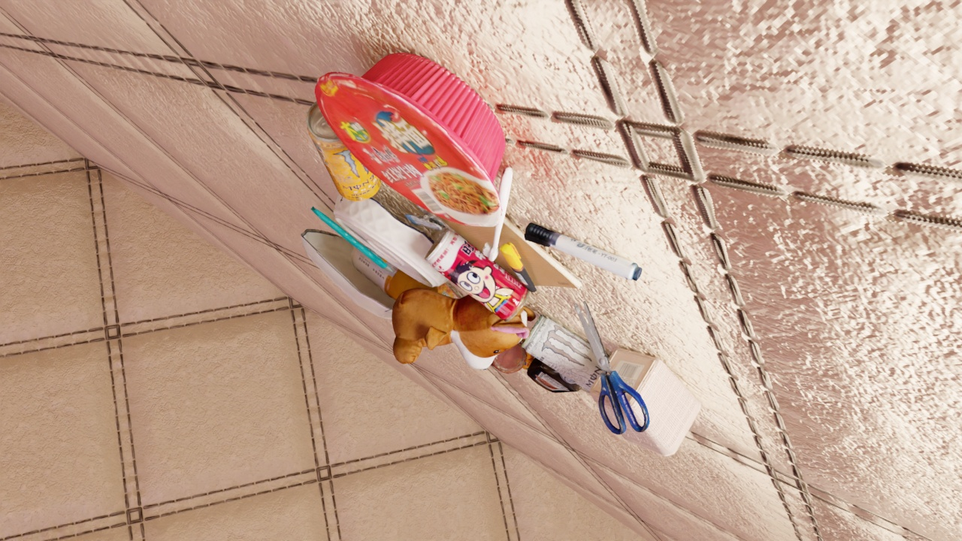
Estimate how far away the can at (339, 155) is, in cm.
78.0
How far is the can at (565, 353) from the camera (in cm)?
97.5
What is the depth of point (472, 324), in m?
0.898
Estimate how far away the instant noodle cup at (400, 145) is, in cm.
60.7
